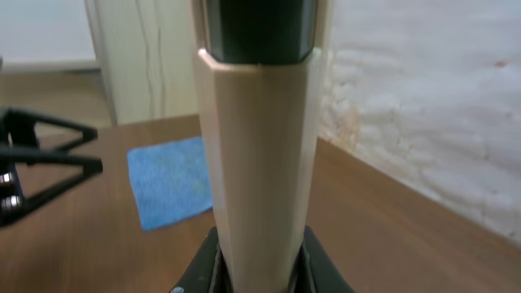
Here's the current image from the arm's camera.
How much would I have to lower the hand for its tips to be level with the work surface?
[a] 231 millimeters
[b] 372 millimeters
a
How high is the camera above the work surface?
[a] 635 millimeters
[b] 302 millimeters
b
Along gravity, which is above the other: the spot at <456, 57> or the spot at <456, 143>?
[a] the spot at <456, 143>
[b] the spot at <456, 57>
b
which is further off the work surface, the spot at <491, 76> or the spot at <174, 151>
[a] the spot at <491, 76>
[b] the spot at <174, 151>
a
